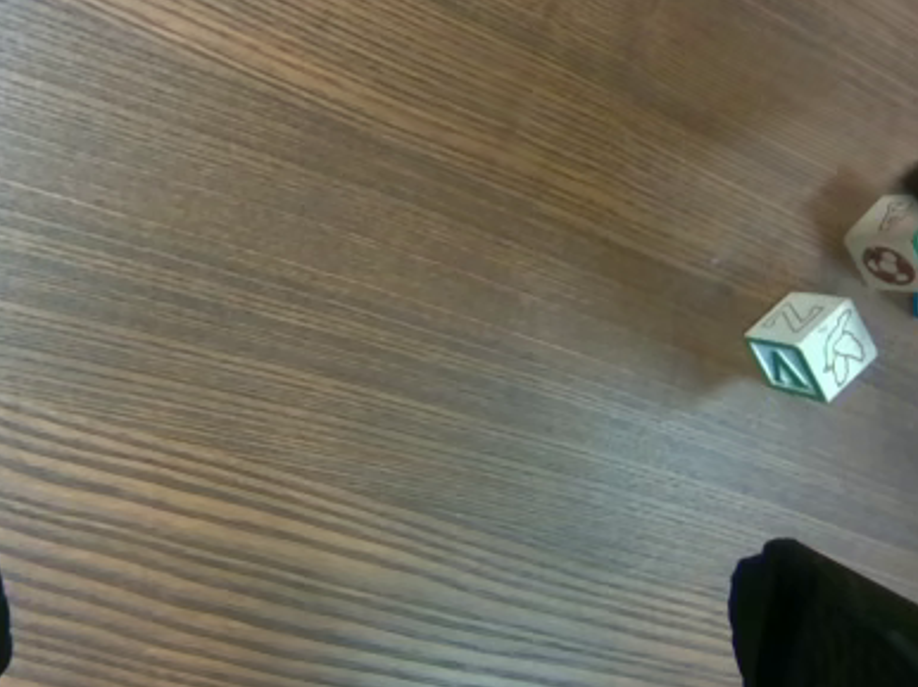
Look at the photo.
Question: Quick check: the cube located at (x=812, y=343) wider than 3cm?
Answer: Yes

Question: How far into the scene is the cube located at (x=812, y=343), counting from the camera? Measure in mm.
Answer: 289mm

